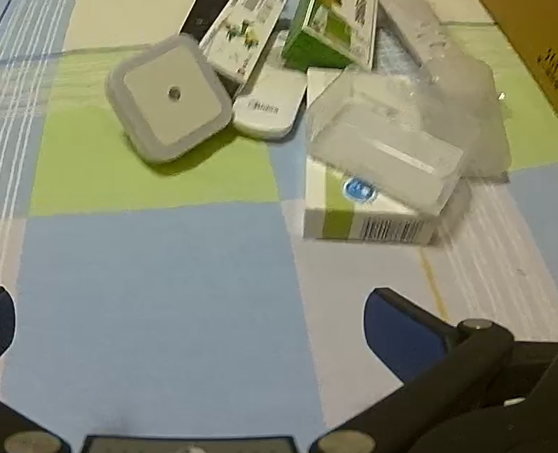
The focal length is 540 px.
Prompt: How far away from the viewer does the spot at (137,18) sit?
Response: 41.8 cm

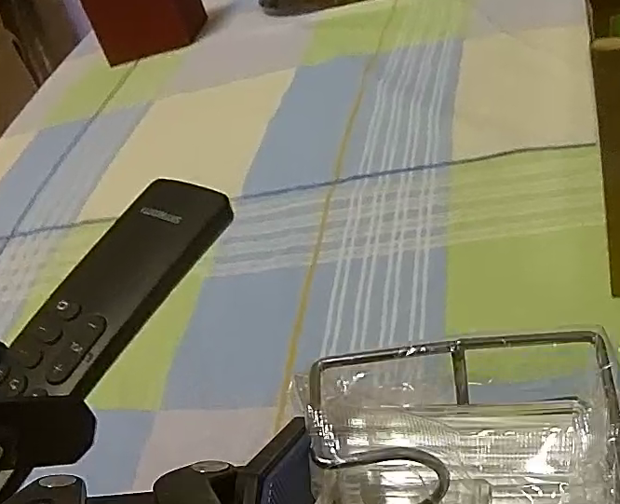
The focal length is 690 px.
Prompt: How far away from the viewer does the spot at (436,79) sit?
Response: 49.9 cm

